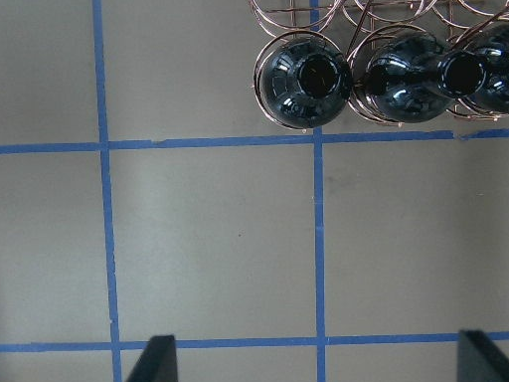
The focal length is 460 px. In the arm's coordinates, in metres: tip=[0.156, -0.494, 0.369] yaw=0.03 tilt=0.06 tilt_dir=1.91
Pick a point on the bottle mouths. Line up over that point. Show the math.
Bottle mouths: at (302, 83)
Spot straight below the gripper: (297, 212)
Error right in the image ≈ 0.001 m
Error up in the image ≈ 0.107 m
Image right, in the arm's axes = (cos(yaw), sin(yaw)) = (cos(0.03), sin(0.03)) = (1.000, 0.030)
Image up, in the arm's axes = (-sin(yaw), cos(yaw)) = (-0.030, 1.000)
Move = error right × image right + error up × image up = 0.001 × (1.000, 0.030) + 0.107 × (-0.030, 1.000) = (-0.002, 0.107) m
Goal = tip + move = (0.156, -0.494) + (-0.002, 0.107) = (0.154, -0.387) m
Length of the move = √((-0.002)² + 0.107²) = 0.107 m
Lined up to begin with (within 0.02 m)? 0.107 ≥ 0.02, so no
